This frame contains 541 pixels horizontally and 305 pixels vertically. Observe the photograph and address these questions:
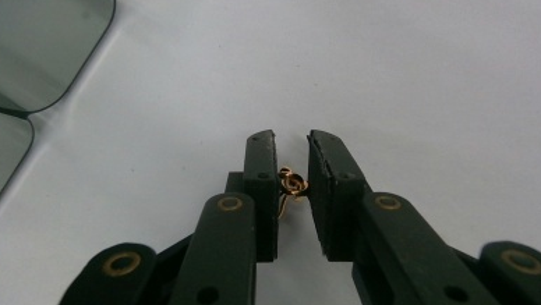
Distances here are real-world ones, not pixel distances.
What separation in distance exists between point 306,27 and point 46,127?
0.113m

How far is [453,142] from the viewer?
0.114 meters

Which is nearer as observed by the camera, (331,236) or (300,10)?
(331,236)

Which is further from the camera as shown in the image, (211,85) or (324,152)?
(211,85)

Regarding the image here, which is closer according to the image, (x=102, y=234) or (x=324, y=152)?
(x=324, y=152)

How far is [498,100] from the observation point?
114 mm

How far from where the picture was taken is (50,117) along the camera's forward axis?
0.124 meters

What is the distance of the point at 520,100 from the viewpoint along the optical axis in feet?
0.372

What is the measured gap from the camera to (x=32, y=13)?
128mm

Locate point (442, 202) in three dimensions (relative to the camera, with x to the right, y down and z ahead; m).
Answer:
(0.064, 0.019, 0.112)

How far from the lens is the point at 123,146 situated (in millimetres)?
122

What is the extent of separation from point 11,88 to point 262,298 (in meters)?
0.132

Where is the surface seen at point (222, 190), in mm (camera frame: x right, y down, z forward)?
(-18, 14, 118)

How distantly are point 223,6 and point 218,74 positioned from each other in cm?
3.0

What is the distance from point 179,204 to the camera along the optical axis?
11.8 centimetres

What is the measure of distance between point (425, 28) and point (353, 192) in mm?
85

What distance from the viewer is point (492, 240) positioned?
0.359 feet

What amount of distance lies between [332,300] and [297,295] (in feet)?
0.042

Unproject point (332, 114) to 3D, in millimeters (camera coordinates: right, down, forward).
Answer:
(24, -15, 118)

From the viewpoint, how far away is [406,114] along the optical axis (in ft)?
0.379
